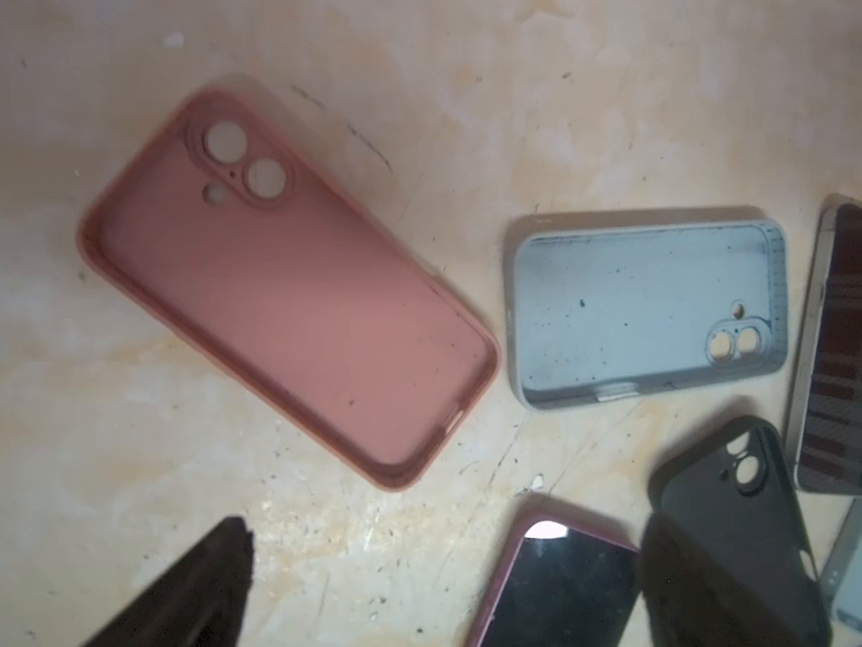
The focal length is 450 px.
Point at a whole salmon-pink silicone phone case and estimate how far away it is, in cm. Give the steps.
Position in the image: (224, 232)
Edges: (136, 156), (466, 410)
Apparent size = sqrt((466 - 136)^2 + (410 - 156)^2) = 416 px
True size ≈ 15.4 cm
Depth = focal length * true size / apparent size = 450 * 15.4 / 416 = 16.7 cm
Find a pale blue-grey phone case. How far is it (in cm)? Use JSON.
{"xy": [627, 304], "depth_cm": 21.3}
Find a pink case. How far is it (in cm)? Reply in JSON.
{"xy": [543, 509], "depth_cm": 20.9}
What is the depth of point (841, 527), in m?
0.26
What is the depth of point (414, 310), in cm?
18.7
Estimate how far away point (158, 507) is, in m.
0.17
